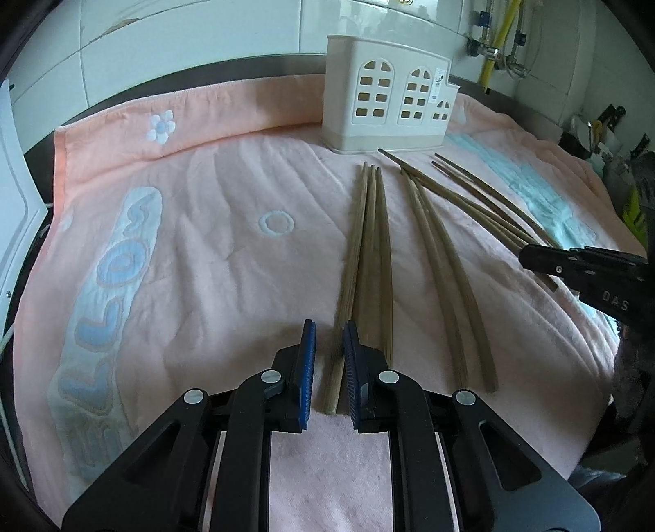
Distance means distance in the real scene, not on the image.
point-to-point distance the spot at (392, 215)–the spot at (276, 220) ... 9.4 cm
pixel of the cream utensil holder ... (385, 107)
